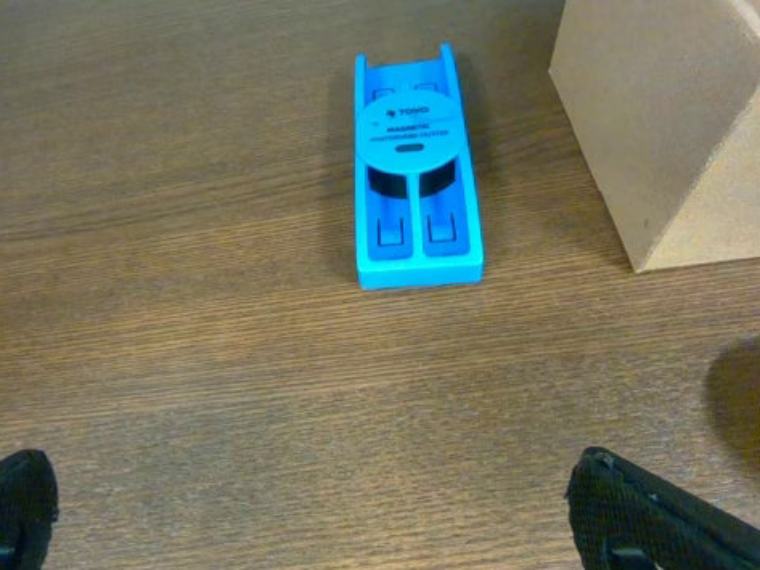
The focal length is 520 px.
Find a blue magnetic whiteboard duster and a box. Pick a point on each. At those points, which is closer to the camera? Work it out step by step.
Blue magnetic whiteboard duster: at (418, 217), depth ≈ 22.4 cm
Box: at (693, 77), depth ≈ 16.5 cm
Comparison: 16.5 < 22.4
Closer: box
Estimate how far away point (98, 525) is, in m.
0.201
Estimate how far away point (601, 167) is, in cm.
23.5
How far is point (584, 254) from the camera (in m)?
0.225
